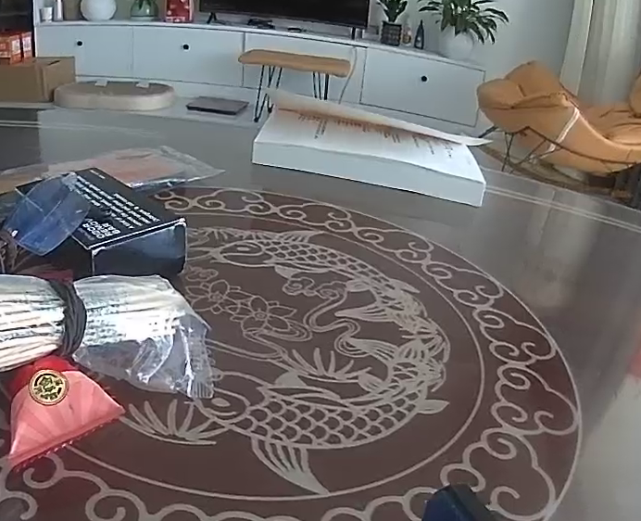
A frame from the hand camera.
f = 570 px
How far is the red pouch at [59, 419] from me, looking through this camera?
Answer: 17.3 cm
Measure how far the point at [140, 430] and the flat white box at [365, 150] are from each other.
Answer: 34.9 cm
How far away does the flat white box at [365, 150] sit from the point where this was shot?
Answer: 49.3 cm
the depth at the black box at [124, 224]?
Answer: 28.0 cm
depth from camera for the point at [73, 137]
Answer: 51.2 cm
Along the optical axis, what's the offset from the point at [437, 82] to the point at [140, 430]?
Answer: -255.4 cm
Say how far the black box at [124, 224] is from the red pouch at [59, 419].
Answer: 13.1 cm
